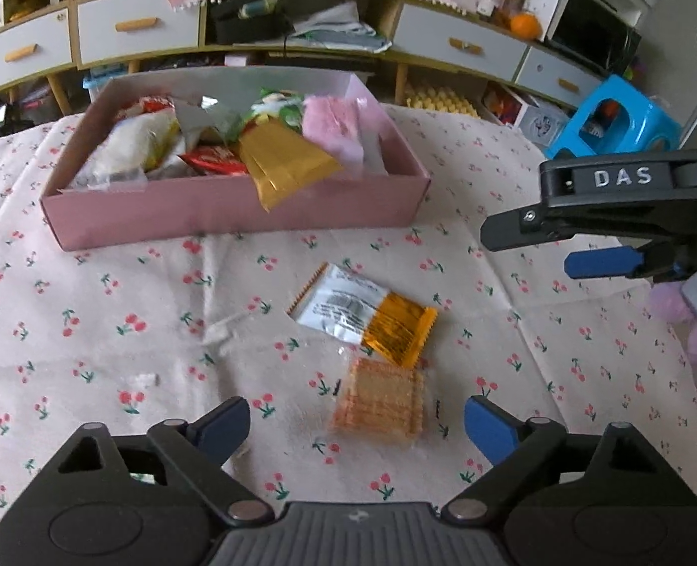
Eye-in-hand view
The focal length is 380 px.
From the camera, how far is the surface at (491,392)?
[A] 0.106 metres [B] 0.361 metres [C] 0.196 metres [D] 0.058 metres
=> C
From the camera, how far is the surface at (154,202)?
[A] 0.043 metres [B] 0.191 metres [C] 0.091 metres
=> B
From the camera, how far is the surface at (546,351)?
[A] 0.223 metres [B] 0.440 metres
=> A
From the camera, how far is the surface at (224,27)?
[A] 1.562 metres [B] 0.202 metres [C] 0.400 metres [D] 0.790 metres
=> D
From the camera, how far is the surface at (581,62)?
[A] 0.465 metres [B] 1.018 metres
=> B
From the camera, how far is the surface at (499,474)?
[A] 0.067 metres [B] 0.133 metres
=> A
